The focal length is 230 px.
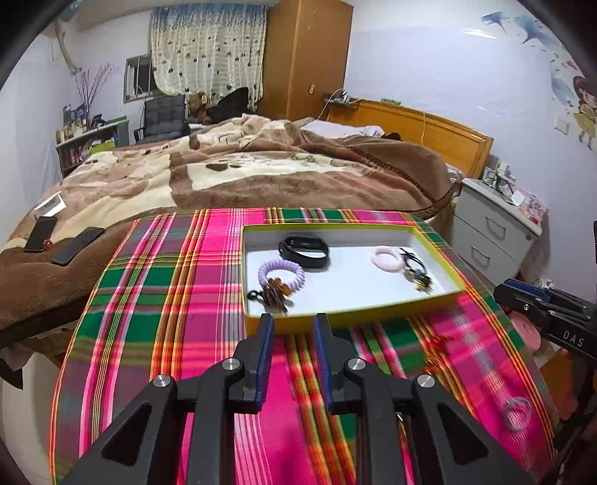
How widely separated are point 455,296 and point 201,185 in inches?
26.73

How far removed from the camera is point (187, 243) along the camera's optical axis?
0.31m

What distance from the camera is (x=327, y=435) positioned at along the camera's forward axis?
0.14 m

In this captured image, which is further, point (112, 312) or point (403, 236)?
point (403, 236)

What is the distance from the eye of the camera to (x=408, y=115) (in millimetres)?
1185

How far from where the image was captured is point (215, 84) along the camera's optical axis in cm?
181.8

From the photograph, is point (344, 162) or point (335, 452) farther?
point (344, 162)

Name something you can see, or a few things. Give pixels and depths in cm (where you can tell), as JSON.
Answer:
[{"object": "brown blanket", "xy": [261, 175], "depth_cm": 68.7}, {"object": "dark bead bracelet", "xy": [275, 295]}, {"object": "gold charm", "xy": [422, 284], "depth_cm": 28.4}, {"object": "black band", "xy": [304, 251]}, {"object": "purple coil tie", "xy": [282, 274]}, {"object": "clear ring", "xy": [516, 412]}]

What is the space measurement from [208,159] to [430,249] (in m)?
0.85

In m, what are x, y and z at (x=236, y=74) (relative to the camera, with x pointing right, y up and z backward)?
(-0.659, 2.050, -1.841)

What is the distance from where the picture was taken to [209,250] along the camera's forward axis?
303mm

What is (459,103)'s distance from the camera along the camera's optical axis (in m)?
0.87

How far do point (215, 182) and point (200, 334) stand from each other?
1.821ft

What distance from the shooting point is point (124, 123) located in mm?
1486

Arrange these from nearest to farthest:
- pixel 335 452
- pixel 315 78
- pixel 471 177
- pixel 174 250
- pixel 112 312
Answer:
pixel 335 452 → pixel 112 312 → pixel 174 250 → pixel 471 177 → pixel 315 78

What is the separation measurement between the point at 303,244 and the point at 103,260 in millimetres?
389

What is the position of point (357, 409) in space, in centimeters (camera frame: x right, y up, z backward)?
(2.1, -5.1, -6.5)

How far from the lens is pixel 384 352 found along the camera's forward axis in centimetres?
20.6
